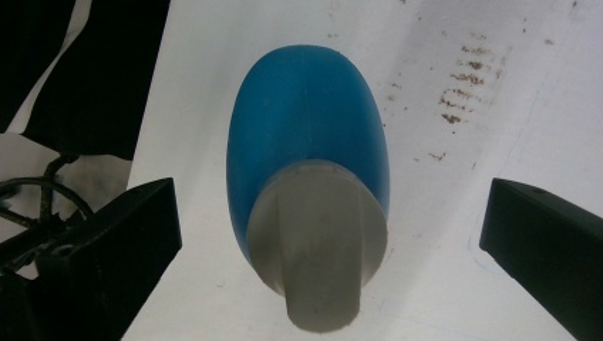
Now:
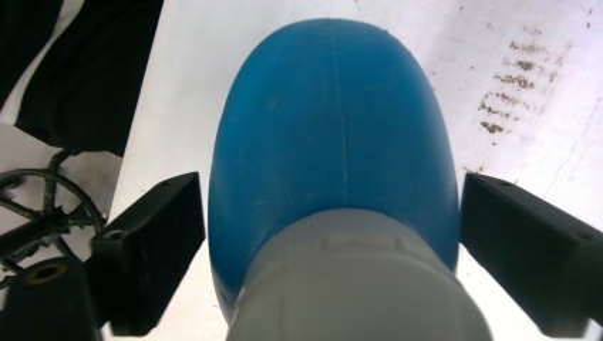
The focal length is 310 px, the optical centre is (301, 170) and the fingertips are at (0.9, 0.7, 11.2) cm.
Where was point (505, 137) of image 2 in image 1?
[463, 126]
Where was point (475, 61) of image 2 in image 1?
[434, 63]
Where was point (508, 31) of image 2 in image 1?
[459, 37]
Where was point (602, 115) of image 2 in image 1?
[541, 105]
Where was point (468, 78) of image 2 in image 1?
[429, 77]
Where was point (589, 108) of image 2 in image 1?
[530, 99]
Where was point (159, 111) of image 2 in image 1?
[165, 114]
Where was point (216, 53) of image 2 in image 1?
[214, 63]
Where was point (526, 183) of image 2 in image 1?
[484, 165]
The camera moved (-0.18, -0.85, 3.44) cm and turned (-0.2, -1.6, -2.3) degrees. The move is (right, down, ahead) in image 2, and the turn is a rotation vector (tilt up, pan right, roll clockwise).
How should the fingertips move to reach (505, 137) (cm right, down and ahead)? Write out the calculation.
In image 1: (463, 126)
Lens distortion: small
Without the rotation = (463, 126) rotated by (0.2, 1.6, 2.3) degrees = (476, 131)
Shift in x = 476 - 505 = -29 px
Pixels from centre = 476 - 301 = 175 px
Depth = (focal length * move right - pixels from centre * move ahead) / shift = (310 * (-0.18) - 175 * 3.44) / (-29) = (-55.8 - 602) / (-29) = -657.8 / (-29) = 22.7 cm
Right of the camera ~ 15.1 cm
Down from the camera ~ -2.4 cm
From the fingertips = (right, down, depth) - fingertips = (15.1, -2.4, 22.7) - (0.9, 0.7, 11.2) = (14.2, -3.1, 11.5) cm
If I closed now, would that point be between the fingertips? no
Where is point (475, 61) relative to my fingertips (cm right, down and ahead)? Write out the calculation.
In image 1: (434, 63)
Lens distortion: small
Without the rotation = (434, 63) rotated by (0.2, 1.6, 2.3) degrees = (449, 66)
Shift in x = 449 - 475 = -26 px
Pixels from centre = 449 - 301 = 148 px
Depth = (focal length * move right - pixels from centre * move ahead) / shift = (310 * (-0.18) - 148 * 3.44) / (-26) = (-55.8 - 509.12) / (-26) = -564.92 / (-26) = 21.7 cm
Right of the camera = (x - centre x) * depth / focal length = (475 - 301) * 21.7 / 310 = 12.2 cm
Down from the camera = (y - centre y) * depth / focal length = (61 - 170) * 21.7 / 310 = -7.6 cm
From the fingertips = (right, down, depth) - fingertips = (12.2, -7.6, 21.7) - (0.9, 0.7, 11.2) = (11.3, -8.3, 10.5) cm
If I closed now, would that point be between the fingertips? no
